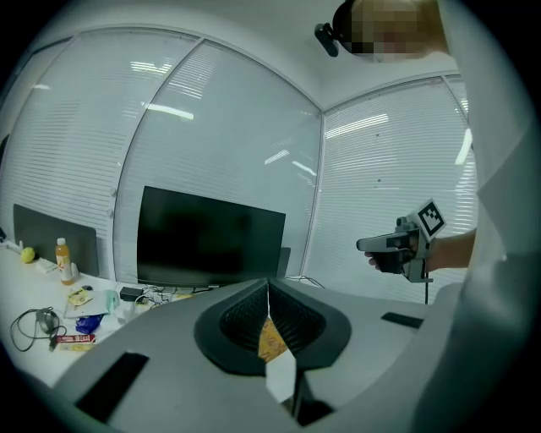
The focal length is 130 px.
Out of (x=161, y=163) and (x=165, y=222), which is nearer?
(x=165, y=222)

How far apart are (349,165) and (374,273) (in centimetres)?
76.3

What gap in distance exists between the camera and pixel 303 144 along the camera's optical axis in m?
0.930

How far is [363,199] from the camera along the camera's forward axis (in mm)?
732

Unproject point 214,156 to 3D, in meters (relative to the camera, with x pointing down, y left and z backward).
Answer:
(-0.303, 0.280, -0.585)

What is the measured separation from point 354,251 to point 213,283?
2.715 feet

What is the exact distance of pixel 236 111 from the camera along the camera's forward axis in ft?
2.015

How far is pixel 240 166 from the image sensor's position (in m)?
0.667

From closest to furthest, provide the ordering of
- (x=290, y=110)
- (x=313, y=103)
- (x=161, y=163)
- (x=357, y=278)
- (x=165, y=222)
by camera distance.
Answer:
(x=165, y=222) → (x=161, y=163) → (x=357, y=278) → (x=290, y=110) → (x=313, y=103)

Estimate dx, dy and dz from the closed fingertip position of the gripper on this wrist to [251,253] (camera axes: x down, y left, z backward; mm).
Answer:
(108, 87, -430)

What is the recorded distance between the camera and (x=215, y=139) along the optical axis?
574 mm

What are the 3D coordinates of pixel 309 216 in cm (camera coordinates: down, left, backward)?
(-0.2, -33.0, -101.8)

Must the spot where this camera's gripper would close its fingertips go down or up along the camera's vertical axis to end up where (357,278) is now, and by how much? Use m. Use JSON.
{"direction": "down", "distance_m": 0.345}

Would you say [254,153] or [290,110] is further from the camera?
[290,110]

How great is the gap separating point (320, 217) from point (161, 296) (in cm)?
109.6

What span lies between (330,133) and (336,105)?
0.351 m

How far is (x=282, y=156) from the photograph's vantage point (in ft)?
2.693

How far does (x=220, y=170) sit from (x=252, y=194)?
0.219 m

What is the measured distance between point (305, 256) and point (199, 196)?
907 mm

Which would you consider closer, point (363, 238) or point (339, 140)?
point (363, 238)

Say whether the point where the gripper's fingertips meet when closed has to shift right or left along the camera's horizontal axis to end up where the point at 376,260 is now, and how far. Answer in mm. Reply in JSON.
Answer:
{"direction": "right", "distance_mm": 229}

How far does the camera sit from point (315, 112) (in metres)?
1.013

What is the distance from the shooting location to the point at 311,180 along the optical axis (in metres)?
1.003

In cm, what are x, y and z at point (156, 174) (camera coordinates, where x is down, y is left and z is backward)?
(-18.7, 50.3, -44.5)

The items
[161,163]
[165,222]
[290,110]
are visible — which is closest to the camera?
[165,222]

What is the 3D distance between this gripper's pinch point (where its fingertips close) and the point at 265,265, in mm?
503

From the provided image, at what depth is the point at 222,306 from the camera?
0.060 metres
